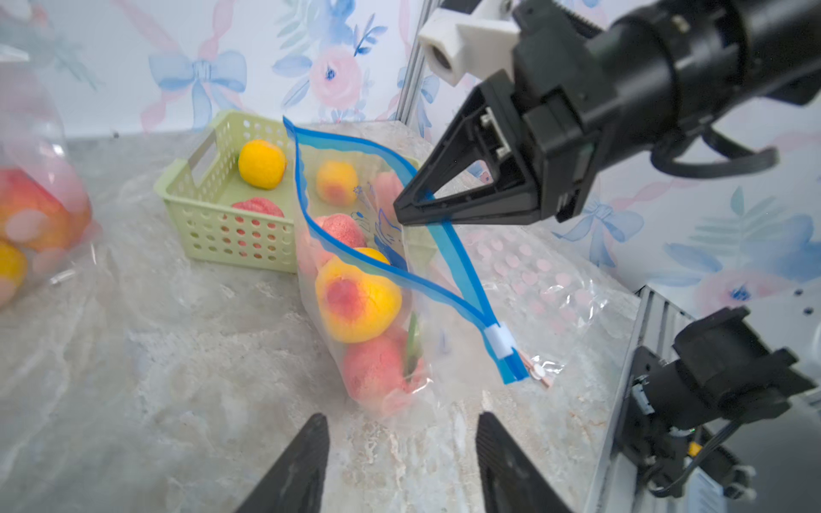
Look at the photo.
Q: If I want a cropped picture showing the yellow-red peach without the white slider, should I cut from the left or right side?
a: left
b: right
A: b: right
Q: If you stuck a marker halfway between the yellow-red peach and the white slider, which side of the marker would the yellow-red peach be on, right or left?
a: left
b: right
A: a: left
